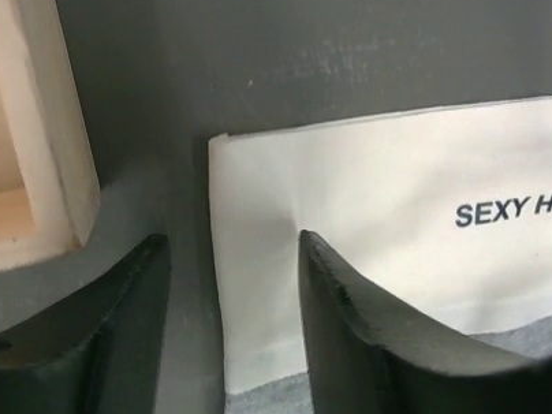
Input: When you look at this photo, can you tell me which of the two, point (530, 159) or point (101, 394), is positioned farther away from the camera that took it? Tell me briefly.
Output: Point (530, 159) is deeper.
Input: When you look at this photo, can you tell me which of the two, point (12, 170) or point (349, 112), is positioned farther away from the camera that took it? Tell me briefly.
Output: Point (349, 112) is deeper.
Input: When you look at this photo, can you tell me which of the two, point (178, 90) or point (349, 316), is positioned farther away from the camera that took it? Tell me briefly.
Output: Point (178, 90) is deeper.
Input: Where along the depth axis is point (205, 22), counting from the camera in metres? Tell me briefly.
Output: About 0.136 m from the camera.
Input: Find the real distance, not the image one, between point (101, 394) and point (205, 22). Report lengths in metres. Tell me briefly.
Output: They're about 0.094 m apart.
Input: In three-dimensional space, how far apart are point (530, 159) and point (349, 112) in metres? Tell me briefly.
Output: I get 0.060 m.
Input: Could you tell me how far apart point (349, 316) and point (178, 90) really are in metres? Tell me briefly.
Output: About 0.078 m.
